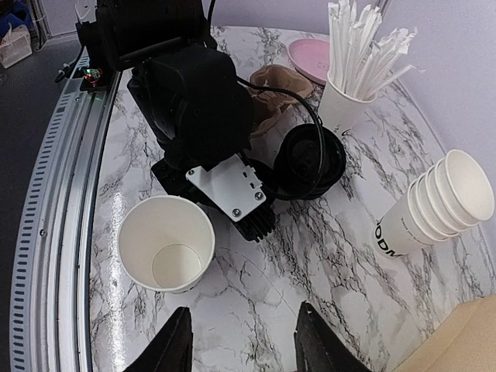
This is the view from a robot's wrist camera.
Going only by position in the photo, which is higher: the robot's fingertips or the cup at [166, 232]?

the cup at [166, 232]

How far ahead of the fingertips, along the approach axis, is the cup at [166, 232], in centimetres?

18.5cm

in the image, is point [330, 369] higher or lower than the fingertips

lower

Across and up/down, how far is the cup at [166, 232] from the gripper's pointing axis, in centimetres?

left 8.8cm, down 9.5cm

